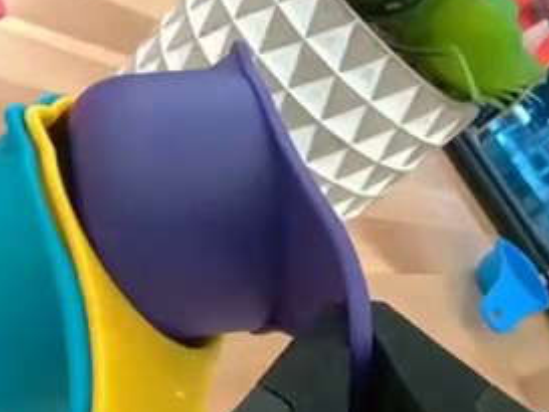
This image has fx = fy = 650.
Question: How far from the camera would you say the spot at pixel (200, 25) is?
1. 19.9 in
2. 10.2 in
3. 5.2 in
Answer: 2. 10.2 in

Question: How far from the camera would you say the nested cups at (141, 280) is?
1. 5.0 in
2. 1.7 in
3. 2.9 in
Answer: 1. 5.0 in

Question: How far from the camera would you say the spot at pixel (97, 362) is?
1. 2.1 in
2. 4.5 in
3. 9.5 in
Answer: 2. 4.5 in

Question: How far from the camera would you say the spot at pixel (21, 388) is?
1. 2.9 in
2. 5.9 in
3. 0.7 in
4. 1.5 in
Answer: 2. 5.9 in

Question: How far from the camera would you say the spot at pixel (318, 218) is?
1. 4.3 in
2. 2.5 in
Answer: 1. 4.3 in

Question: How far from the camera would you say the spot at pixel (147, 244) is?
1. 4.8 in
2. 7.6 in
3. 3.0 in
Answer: 1. 4.8 in

